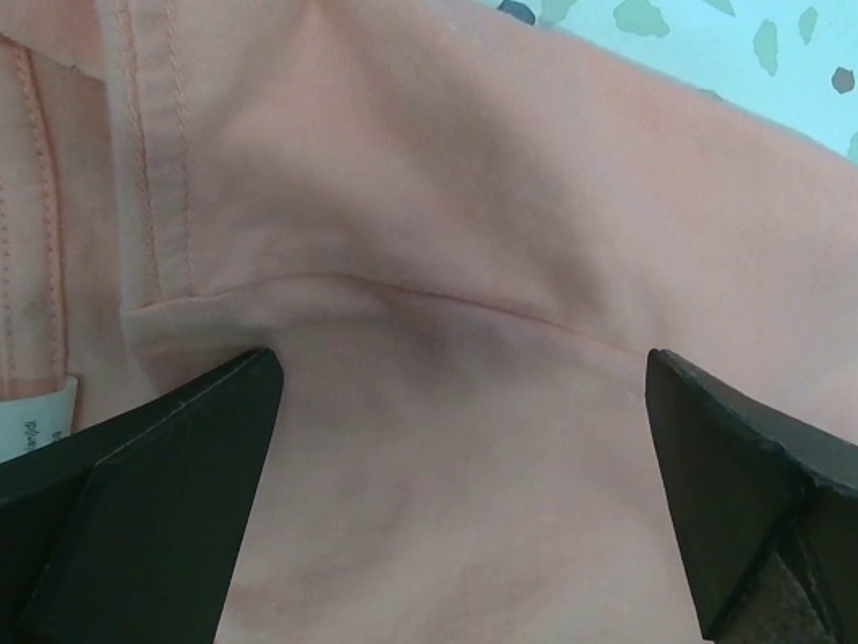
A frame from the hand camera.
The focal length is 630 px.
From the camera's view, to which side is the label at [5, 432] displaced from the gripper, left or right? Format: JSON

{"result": "left"}

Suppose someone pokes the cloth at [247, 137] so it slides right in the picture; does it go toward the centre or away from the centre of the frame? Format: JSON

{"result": "toward the centre"}

